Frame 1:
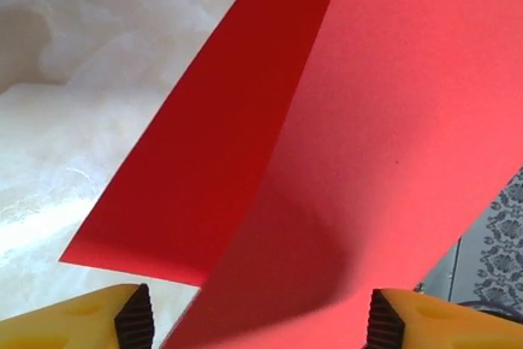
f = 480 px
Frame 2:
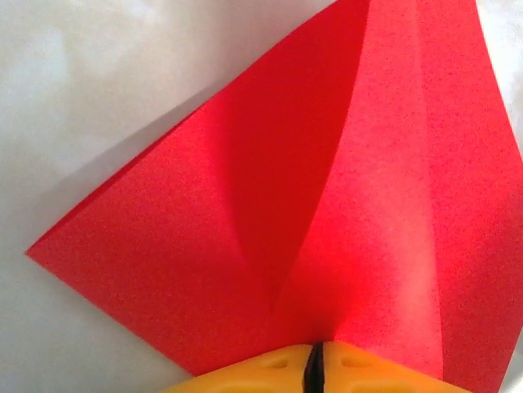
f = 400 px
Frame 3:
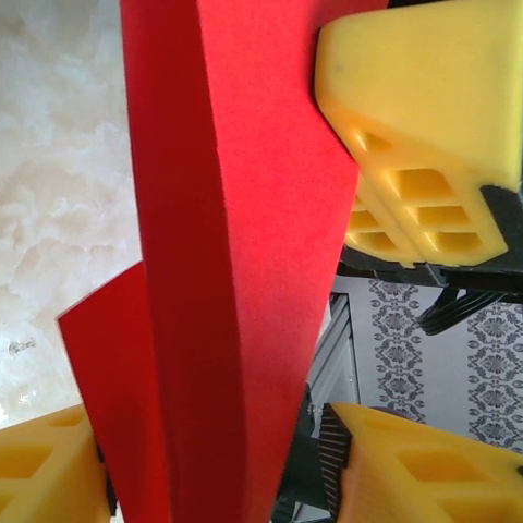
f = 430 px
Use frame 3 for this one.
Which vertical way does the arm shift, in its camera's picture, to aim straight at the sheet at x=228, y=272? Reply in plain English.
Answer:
The gripper, to aim squarely at the sheet at x=228, y=272, must move in the image up.
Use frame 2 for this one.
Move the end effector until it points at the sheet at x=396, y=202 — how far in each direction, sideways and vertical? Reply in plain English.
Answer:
Lining the jaws up with the sheet at x=396, y=202 requires a translation of 1.9 cm right and 3.5 cm up.
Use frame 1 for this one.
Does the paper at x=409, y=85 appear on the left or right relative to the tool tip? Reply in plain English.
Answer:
For alignment with the paper at x=409, y=85, the direction of travel is right.
